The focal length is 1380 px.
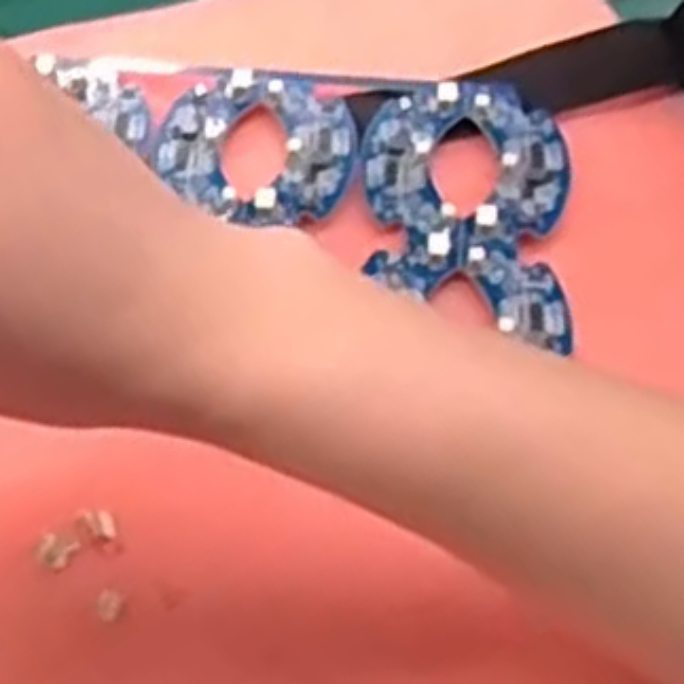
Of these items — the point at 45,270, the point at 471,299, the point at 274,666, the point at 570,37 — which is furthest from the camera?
the point at 570,37

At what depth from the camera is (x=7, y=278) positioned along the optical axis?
23.9 cm

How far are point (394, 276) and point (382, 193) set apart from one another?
0.113 feet

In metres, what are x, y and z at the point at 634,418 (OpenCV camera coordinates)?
(0.062, 0.016, 0.305)

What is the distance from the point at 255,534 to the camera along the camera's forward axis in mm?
383

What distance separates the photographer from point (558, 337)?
0.423 metres

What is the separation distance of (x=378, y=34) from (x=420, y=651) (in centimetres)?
24.5

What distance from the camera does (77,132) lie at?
261 mm

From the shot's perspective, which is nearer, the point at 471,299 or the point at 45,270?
the point at 45,270

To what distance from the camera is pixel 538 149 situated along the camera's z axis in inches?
18.30

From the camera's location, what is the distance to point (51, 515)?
390 millimetres

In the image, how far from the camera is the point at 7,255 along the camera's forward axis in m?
0.238

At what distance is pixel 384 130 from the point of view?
0.468 meters

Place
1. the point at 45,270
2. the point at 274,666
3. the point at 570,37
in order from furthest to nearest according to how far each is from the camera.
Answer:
the point at 570,37, the point at 274,666, the point at 45,270

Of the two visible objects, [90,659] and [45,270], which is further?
[90,659]

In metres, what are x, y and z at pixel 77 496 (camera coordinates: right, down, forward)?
(-0.076, 0.044, 0.393)

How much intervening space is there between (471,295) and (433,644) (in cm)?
11.7

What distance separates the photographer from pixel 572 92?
0.526 m

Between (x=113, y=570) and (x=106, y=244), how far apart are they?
0.504ft

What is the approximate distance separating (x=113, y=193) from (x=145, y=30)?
0.263m

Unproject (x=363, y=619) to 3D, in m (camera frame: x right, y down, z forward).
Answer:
(0.005, 0.073, 0.368)

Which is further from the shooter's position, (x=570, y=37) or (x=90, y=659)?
(x=570, y=37)
